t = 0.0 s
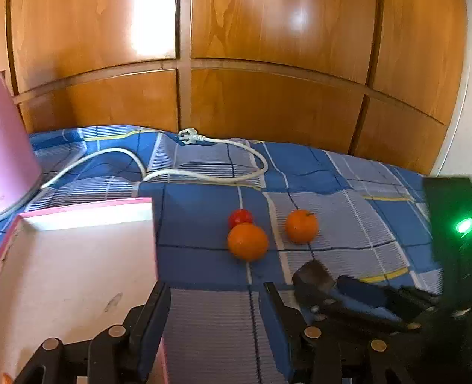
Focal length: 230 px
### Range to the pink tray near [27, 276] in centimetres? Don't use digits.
fifteen centimetres

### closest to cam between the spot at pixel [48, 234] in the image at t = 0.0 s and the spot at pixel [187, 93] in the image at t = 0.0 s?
the spot at pixel [48, 234] in the image at t = 0.0 s

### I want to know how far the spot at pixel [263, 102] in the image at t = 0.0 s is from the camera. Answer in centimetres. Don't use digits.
forty-two centimetres

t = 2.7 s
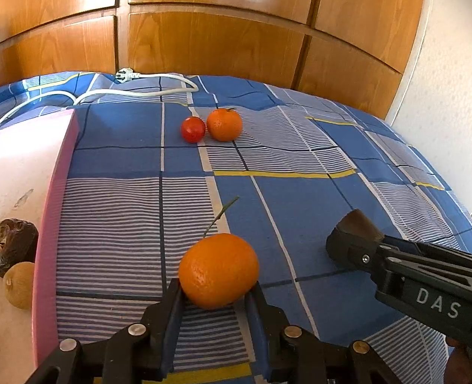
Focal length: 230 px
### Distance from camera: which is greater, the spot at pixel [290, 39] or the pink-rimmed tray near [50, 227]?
the spot at pixel [290, 39]

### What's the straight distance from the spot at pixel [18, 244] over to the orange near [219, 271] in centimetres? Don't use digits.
eleven centimetres

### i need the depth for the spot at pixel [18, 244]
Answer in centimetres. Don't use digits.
eight centimetres

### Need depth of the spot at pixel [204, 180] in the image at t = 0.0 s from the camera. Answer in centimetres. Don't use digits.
thirty centimetres

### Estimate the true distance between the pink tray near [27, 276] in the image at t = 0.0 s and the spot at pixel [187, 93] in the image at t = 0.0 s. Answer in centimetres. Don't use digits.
thirty-eight centimetres

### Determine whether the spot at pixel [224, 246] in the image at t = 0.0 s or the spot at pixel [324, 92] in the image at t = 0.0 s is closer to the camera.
the spot at pixel [224, 246] in the image at t = 0.0 s

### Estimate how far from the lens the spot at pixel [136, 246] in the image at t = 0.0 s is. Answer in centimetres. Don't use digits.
twenty-one centimetres

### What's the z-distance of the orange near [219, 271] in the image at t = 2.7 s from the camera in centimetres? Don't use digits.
nine centimetres

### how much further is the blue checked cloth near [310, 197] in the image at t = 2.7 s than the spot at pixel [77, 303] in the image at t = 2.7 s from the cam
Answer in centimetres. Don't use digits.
eleven centimetres

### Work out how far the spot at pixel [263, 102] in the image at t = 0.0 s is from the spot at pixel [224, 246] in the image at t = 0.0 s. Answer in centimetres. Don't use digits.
thirty centimetres

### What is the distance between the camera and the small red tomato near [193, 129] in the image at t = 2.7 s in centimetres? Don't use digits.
twenty-two centimetres

